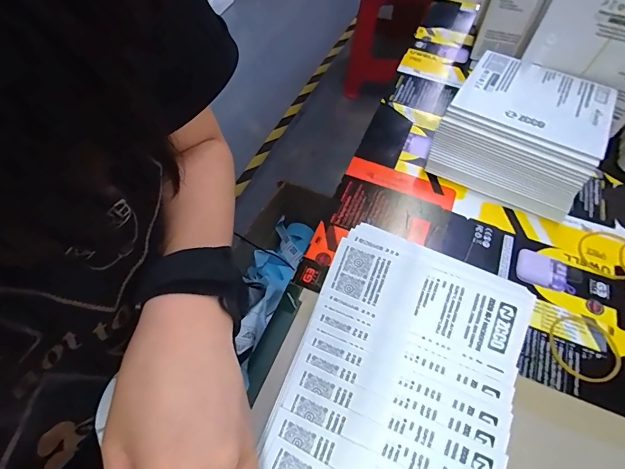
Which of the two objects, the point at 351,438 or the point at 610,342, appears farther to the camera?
the point at 610,342

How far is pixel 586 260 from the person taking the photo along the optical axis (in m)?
0.307

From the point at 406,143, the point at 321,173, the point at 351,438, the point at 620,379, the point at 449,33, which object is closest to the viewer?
the point at 351,438

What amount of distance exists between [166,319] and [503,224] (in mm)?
278

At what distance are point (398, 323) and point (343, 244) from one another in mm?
61

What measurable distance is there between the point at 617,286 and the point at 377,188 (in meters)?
0.199

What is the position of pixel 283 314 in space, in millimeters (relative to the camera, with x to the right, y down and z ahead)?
(-22, 59, 278)

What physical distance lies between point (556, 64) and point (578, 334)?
25.4 cm

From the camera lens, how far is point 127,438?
0.165 m

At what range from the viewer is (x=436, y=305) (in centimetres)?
23.5

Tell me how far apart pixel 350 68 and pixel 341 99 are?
0.494 feet

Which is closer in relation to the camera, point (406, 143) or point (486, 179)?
point (486, 179)

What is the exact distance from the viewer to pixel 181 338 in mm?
181

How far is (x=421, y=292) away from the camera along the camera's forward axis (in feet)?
0.780

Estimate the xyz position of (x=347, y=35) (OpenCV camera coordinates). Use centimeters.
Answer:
(18.7, -107.3, 202.0)

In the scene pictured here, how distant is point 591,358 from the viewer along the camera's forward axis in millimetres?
264

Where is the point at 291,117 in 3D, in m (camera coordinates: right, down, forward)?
(-0.092, -0.506, 1.612)

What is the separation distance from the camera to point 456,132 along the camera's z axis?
326mm

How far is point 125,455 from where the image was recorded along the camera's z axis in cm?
17.0

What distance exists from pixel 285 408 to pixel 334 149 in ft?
4.381

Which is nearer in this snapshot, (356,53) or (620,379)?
(620,379)

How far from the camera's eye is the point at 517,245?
0.316 m

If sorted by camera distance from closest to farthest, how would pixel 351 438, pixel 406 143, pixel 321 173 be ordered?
1. pixel 351 438
2. pixel 406 143
3. pixel 321 173
